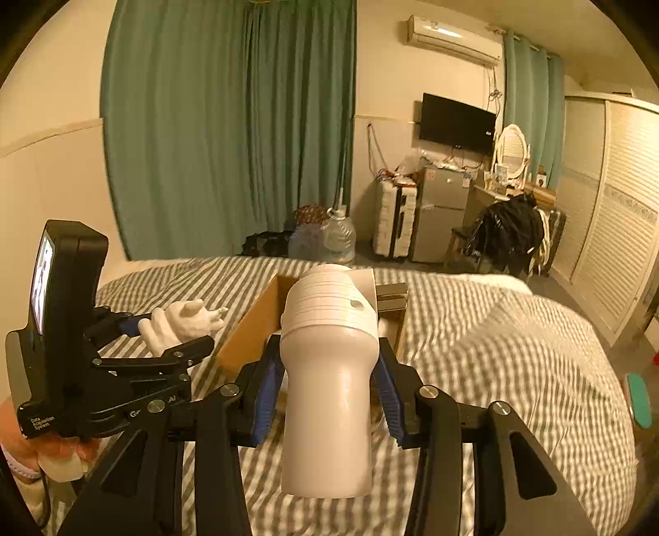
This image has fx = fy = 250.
Let me know the depth of the point at (x=195, y=326).
0.19 metres

The point at (x=130, y=362) — depth?
0.11 metres

Give the depth of the point at (x=260, y=165) relative to the camera.
2.11 metres

Distance between the point at (x=502, y=158) and the point at (x=153, y=112) please
2.67 metres

How far are the point at (x=130, y=362) and the point at (x=195, y=326) from each other?
0.07 metres

which one closer to camera, the point at (x=153, y=112) or the point at (x=502, y=158)?
the point at (x=153, y=112)

